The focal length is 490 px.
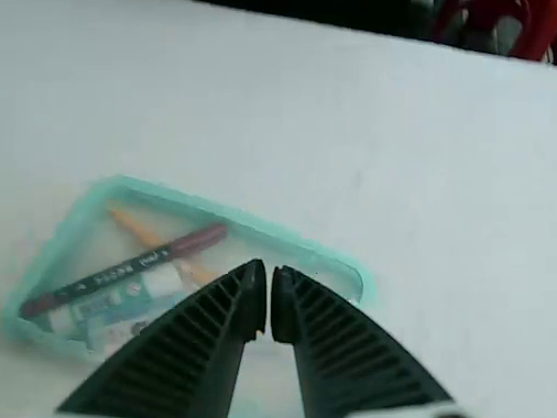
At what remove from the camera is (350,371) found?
0.094 m

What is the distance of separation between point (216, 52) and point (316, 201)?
162 mm

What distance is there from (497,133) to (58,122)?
34.8 centimetres

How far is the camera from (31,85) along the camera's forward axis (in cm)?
40.0

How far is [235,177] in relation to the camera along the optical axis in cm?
37.3

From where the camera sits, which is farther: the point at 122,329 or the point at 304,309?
the point at 122,329

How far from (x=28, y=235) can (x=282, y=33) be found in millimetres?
263

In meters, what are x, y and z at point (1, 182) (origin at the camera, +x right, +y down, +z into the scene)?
(-0.197, -0.019, 0.361)

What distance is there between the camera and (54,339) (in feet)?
1.033

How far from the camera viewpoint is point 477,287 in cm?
34.6

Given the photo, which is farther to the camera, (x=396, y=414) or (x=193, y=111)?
(x=193, y=111)

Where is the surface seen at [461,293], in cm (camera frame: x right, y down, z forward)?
(12.8, 5.9, 34.4)

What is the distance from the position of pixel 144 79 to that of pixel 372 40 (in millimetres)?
201

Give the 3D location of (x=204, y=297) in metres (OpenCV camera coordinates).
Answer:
(-0.018, 0.021, 0.119)

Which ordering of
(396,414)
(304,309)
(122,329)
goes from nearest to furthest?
1. (396,414)
2. (304,309)
3. (122,329)

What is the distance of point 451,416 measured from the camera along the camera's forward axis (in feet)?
0.262

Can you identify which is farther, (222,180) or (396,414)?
(222,180)

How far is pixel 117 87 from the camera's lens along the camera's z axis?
40.3 centimetres

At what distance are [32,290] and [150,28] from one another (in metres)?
0.239

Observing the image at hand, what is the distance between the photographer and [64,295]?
1.068 ft

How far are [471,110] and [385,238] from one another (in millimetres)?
144

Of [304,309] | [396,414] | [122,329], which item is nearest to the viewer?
[396,414]

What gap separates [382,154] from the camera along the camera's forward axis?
15.30 inches
